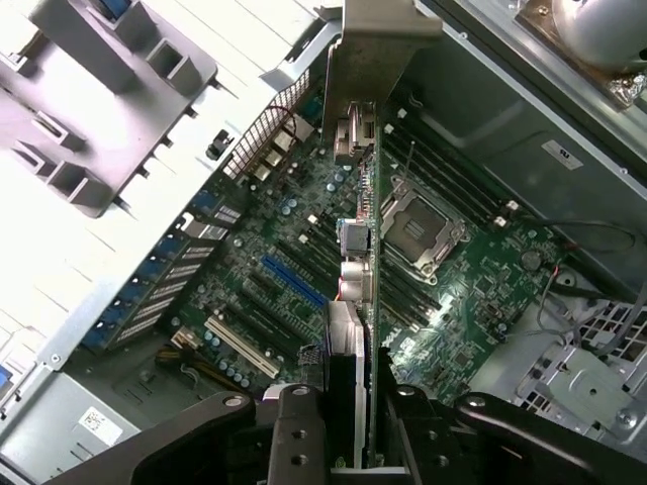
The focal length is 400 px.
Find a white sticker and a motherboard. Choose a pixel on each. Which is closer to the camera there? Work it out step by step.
White sticker: pixel (560, 154), depth ≈ 30.0 cm
Motherboard: pixel (463, 265), depth ≈ 40.3 cm
Compare the depths: 30.0 < 40.3
Answer: white sticker
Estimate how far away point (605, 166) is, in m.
0.26
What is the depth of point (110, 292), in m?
0.24
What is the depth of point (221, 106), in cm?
41.3
